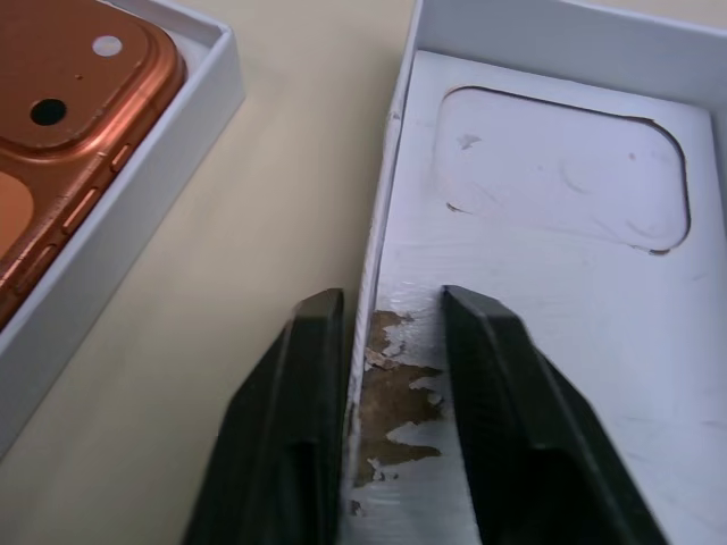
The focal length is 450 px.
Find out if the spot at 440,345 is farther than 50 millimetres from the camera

yes

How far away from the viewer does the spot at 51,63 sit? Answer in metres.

0.106 metres

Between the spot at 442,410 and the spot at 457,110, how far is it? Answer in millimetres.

80 millimetres

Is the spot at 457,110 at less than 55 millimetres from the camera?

no

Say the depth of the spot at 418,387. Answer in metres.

0.092 metres

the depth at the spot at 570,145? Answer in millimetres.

123 millimetres

